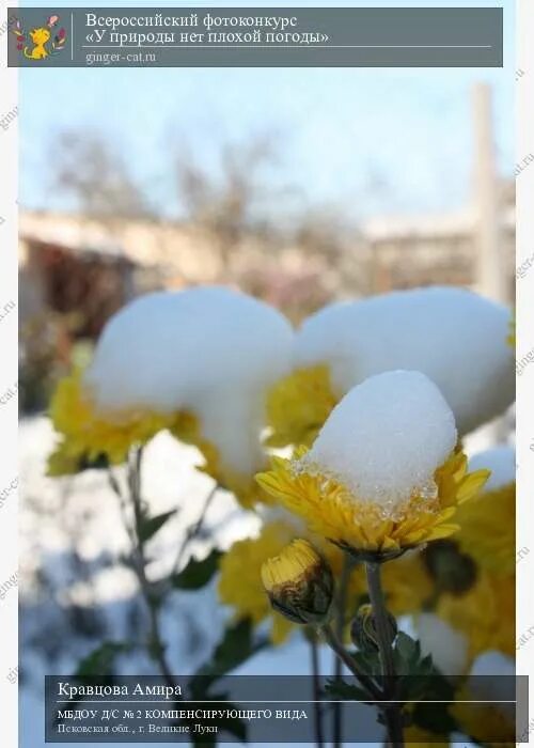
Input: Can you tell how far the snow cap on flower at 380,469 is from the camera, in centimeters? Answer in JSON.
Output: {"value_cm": 31.4}
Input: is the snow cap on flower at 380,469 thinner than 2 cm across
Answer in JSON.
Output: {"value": false}
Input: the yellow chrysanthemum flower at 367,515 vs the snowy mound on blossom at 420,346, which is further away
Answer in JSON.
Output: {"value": "snowy mound on blossom"}
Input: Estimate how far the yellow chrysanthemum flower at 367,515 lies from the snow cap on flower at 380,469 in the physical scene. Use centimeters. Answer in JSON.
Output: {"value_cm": 1.1}
